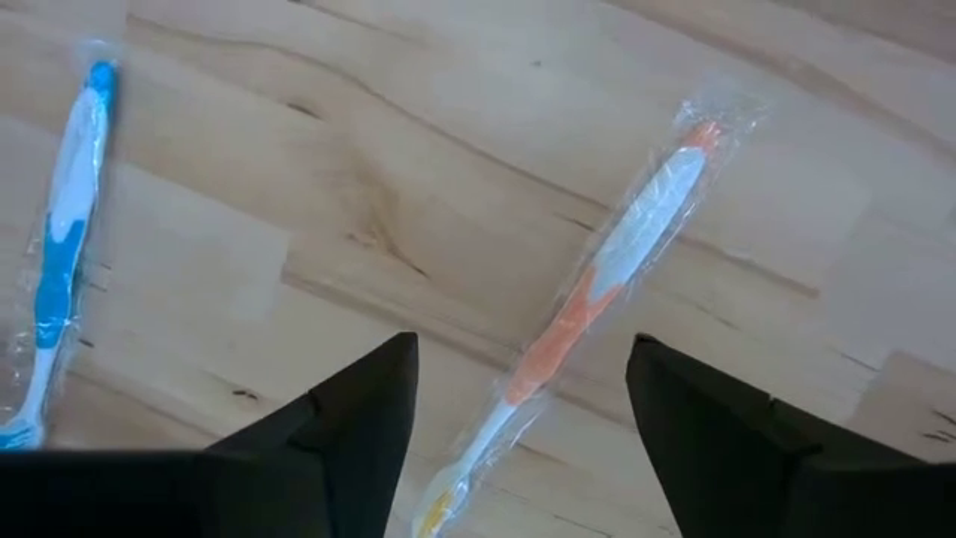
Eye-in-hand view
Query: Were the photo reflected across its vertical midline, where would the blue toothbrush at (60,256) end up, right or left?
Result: right
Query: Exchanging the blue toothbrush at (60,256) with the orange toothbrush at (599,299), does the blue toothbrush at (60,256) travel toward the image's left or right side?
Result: right
